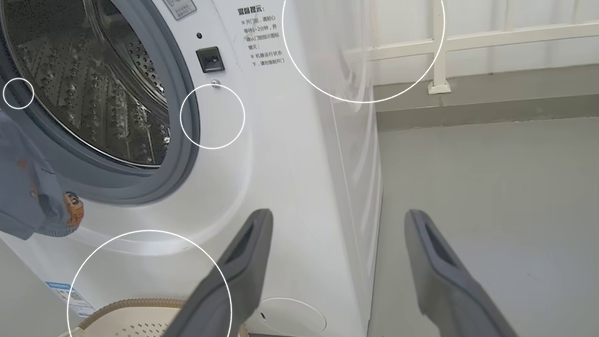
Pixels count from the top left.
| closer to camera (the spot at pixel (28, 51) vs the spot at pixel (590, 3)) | The spot at pixel (28, 51) |
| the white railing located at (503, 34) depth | 89cm |
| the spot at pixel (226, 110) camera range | 33cm |
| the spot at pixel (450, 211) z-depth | 69cm |
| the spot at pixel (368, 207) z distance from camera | 55cm |
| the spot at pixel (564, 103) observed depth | 87cm |
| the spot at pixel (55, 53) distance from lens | 53cm |
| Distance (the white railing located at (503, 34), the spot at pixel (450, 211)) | 57cm |
